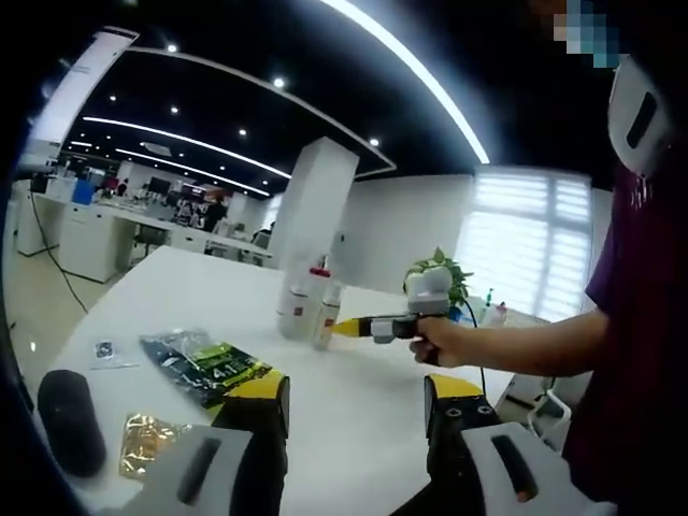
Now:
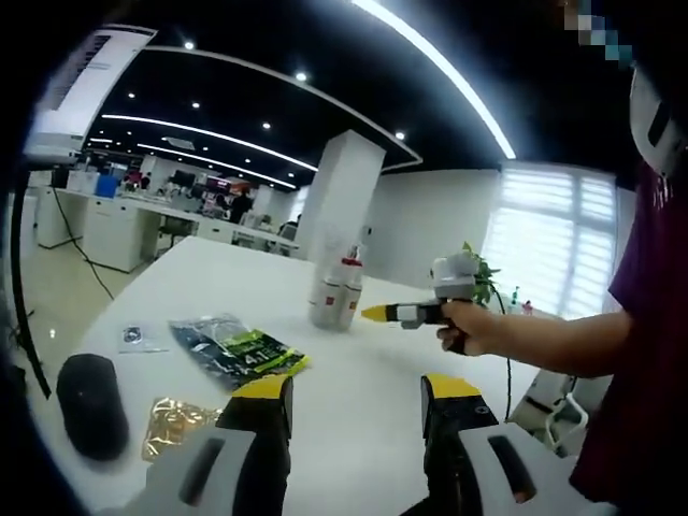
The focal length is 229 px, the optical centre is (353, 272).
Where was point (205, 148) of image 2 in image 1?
[181, 155]
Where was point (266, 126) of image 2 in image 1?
[242, 132]
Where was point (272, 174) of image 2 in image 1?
[246, 182]
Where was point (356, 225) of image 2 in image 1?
[329, 233]
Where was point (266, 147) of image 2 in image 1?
[241, 154]
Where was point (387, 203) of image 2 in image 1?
[360, 210]
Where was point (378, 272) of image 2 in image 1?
[350, 278]
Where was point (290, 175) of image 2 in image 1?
[264, 183]
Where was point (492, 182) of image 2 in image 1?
[466, 186]
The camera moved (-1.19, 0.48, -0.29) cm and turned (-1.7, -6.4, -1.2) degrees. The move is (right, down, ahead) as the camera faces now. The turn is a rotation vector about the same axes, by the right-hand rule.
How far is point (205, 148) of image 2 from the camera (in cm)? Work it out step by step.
In image 1: (181, 155)
Lens distortion: too large to triangulate
Depth ≈ 425.9 cm
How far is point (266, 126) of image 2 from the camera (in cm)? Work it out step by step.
In image 1: (242, 132)
Lens distortion: too large to triangulate
Depth ≈ 328.6 cm
